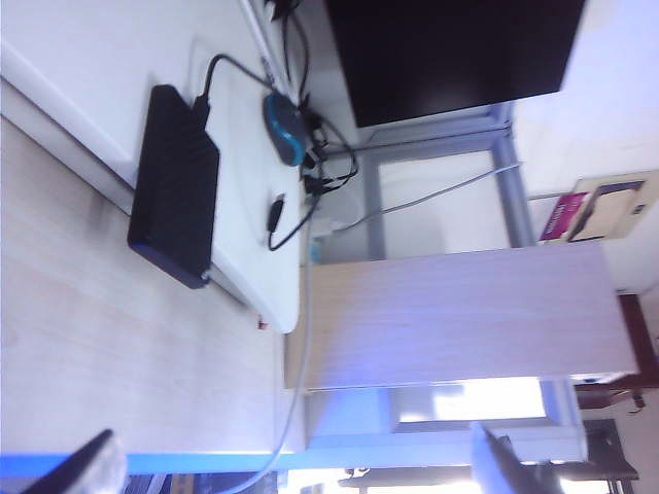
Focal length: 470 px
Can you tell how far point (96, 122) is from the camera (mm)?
About 246 mm.

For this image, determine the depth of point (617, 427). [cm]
About 243.5 cm.

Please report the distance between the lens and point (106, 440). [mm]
About 87 mm.

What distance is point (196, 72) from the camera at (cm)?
About 37.9 cm.

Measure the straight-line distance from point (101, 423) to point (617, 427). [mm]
About 2785 mm.

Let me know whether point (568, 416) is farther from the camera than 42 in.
No.

